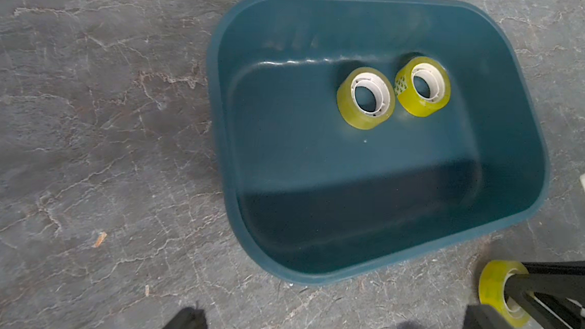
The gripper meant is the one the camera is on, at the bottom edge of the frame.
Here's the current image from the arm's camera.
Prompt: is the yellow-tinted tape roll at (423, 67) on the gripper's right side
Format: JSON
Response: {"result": true}

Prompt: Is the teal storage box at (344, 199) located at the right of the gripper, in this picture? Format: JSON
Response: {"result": true}

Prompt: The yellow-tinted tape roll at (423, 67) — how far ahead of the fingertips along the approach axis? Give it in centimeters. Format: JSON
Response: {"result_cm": 24.2}

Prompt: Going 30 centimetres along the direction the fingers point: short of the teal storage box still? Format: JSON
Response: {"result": false}

